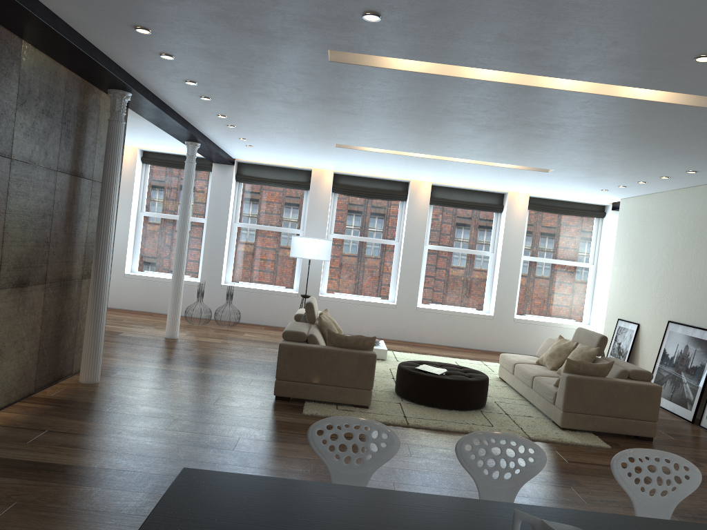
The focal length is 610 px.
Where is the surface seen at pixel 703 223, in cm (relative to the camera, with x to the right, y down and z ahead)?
(456, -54, 797)

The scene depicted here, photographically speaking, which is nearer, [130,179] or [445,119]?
[445,119]

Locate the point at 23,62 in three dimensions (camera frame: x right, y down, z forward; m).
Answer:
(-2.52, -1.55, 4.69)

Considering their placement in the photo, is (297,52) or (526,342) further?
(526,342)

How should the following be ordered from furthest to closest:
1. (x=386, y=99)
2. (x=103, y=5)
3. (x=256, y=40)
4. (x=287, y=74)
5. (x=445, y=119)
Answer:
(x=445, y=119) → (x=386, y=99) → (x=287, y=74) → (x=256, y=40) → (x=103, y=5)

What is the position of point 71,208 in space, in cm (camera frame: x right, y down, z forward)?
(-266, -54, 578)

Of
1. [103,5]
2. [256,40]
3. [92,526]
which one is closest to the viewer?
[92,526]

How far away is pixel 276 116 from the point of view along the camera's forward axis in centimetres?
689

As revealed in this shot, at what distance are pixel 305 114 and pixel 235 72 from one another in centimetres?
143

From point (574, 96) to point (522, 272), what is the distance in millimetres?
7363

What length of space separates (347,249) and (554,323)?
4146mm

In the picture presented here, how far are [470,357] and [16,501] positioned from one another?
26.6ft

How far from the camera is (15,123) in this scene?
184 inches

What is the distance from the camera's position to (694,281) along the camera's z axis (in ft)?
26.3

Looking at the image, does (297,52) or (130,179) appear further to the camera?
(130,179)

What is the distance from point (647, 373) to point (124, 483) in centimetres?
526

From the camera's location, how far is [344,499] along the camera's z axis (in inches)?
86.4

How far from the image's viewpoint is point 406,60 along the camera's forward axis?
4.59 metres

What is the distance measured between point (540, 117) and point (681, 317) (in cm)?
434

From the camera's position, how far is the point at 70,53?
482 cm

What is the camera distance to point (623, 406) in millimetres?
6275

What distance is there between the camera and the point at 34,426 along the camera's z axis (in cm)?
466

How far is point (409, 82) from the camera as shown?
4.89 metres
